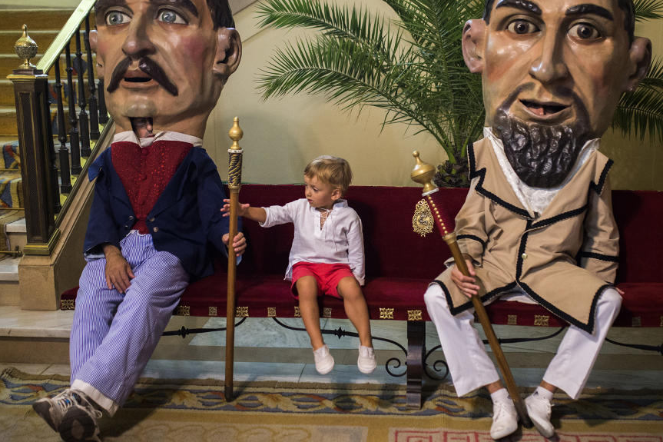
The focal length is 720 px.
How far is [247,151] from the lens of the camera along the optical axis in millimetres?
6692

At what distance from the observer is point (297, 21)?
17.2ft

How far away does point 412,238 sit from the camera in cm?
400

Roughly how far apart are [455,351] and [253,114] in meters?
3.98

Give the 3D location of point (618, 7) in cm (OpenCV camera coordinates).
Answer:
(132, -98, 333)

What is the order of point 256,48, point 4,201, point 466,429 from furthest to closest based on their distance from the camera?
1. point 256,48
2. point 4,201
3. point 466,429

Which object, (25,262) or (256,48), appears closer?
(25,262)

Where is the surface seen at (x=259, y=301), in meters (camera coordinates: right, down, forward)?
(-0.34, 0.38, 3.43)

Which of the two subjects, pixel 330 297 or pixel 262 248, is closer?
pixel 330 297

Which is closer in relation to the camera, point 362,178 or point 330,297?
point 330,297

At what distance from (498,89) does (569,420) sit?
5.15 ft

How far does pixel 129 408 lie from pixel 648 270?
273cm

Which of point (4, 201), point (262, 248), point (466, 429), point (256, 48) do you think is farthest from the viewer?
point (256, 48)

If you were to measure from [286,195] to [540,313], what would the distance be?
157 centimetres

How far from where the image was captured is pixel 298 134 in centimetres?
657

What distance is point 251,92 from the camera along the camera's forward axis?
6.48 metres

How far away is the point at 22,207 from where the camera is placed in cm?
501

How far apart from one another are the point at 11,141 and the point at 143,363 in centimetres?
297

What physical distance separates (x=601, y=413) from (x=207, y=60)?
2591 mm

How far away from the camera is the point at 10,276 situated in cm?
426

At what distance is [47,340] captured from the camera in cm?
394

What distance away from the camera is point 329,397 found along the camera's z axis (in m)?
3.49

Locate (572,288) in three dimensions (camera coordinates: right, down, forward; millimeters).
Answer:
(1022, 286, 3059)
